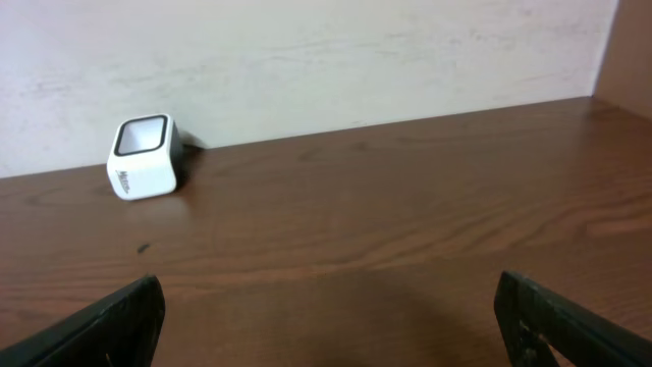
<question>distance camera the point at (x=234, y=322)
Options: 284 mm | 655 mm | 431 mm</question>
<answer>284 mm</answer>
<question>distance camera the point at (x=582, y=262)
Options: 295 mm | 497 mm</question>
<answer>295 mm</answer>
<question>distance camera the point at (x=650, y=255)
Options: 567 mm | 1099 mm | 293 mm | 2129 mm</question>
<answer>293 mm</answer>
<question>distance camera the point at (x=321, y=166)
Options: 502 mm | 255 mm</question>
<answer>502 mm</answer>
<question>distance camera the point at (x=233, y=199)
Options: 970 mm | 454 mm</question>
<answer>454 mm</answer>
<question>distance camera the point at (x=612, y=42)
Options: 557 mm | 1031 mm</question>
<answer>557 mm</answer>
